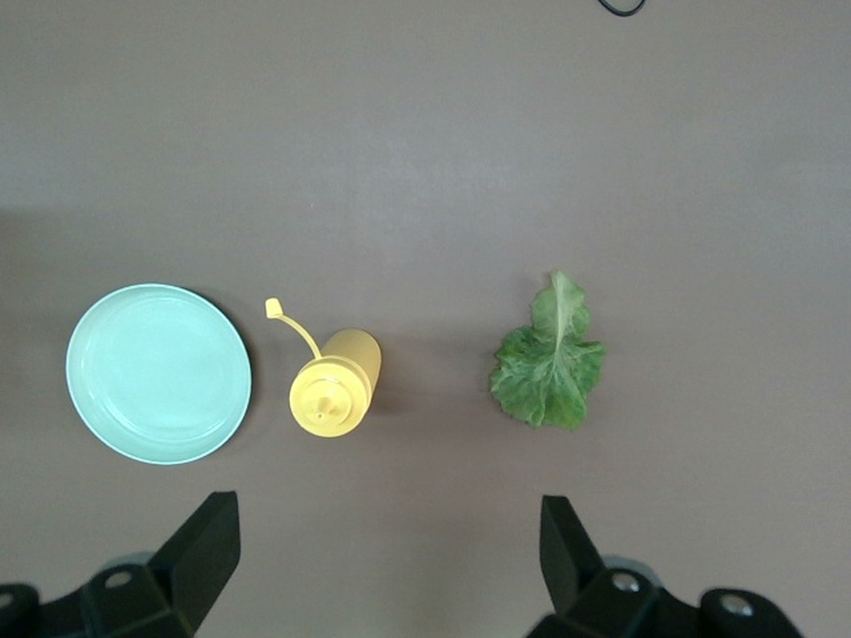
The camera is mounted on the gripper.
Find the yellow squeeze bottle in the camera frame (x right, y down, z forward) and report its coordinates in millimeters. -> (-73, 54, 394)
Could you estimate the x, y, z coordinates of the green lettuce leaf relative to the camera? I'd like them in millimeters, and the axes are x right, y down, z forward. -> (125, 58, 551)
